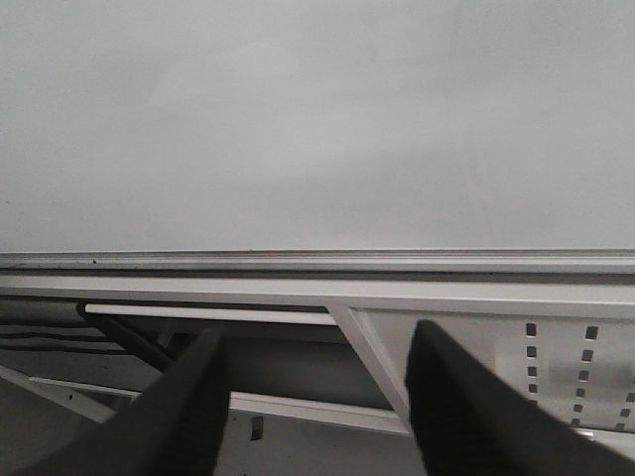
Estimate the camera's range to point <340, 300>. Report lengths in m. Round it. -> About 0.37m
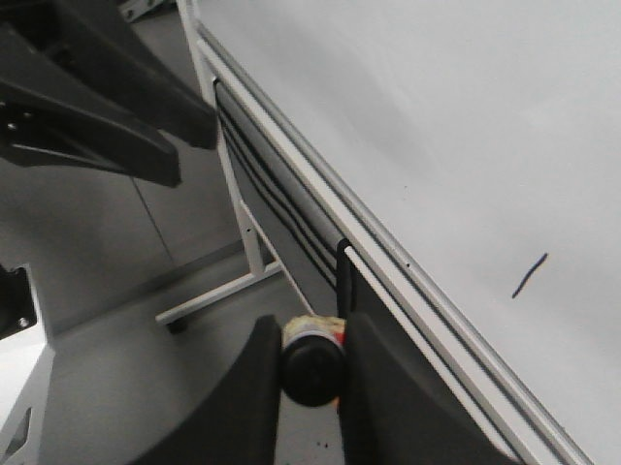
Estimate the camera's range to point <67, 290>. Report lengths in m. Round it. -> About 1.18m
